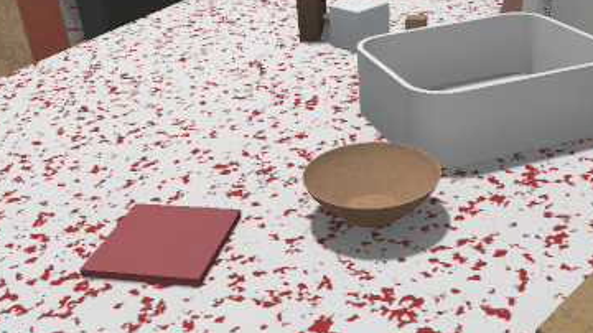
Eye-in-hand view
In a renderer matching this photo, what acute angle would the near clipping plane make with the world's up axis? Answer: 28°
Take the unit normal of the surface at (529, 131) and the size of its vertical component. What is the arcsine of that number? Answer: 0°
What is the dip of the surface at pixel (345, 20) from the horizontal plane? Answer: 90°
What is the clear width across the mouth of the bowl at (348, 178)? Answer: 8.9 cm
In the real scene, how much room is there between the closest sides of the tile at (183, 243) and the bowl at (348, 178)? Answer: 5.1 cm
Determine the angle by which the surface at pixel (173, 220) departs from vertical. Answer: 90°
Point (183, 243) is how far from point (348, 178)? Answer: 12.3 cm
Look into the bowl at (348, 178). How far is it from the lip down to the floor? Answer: 2.9 cm
